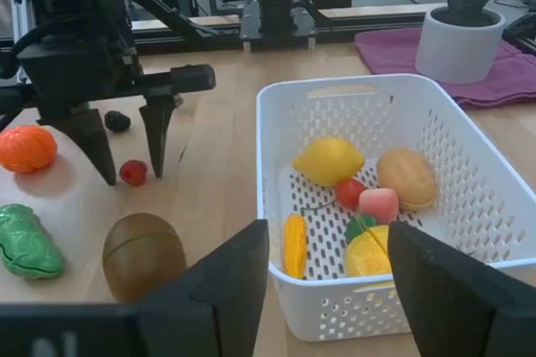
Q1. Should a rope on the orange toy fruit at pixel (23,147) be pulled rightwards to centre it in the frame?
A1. yes

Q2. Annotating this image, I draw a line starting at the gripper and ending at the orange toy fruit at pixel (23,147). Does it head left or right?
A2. left

